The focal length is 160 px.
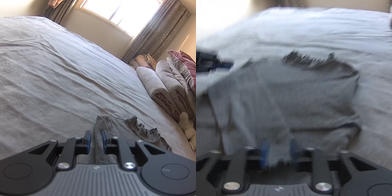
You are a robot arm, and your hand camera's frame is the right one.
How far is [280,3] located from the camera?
8.024ft

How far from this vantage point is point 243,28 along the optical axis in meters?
1.007

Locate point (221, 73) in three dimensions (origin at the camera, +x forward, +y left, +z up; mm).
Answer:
(444, 223, 77)

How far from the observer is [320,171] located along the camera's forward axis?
0.068 m

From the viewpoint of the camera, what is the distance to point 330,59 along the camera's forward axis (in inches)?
14.89

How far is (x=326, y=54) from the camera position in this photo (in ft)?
1.448

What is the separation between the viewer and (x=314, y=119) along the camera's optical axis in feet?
0.787

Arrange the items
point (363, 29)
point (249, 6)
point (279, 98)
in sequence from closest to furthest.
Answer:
point (279, 98) < point (363, 29) < point (249, 6)

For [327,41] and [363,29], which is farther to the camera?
[363,29]

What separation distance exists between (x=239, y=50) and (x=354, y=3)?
2224 millimetres

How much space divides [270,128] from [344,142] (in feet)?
0.374

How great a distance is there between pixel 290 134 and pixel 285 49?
0.364 meters

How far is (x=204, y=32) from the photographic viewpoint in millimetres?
1628

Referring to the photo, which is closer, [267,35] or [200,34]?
[267,35]

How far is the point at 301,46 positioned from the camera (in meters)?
0.522

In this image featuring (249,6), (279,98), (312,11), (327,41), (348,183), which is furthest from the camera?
(249,6)

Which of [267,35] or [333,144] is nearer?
[333,144]

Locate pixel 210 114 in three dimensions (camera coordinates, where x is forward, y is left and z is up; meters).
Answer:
(0.282, 0.168, -0.033)

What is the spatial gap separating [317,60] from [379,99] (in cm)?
20.1

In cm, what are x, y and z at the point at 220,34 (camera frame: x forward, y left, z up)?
(104.4, 55.6, 49.9)

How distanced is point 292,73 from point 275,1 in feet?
8.838

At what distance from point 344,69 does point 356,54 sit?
0.375ft

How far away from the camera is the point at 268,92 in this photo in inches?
12.41
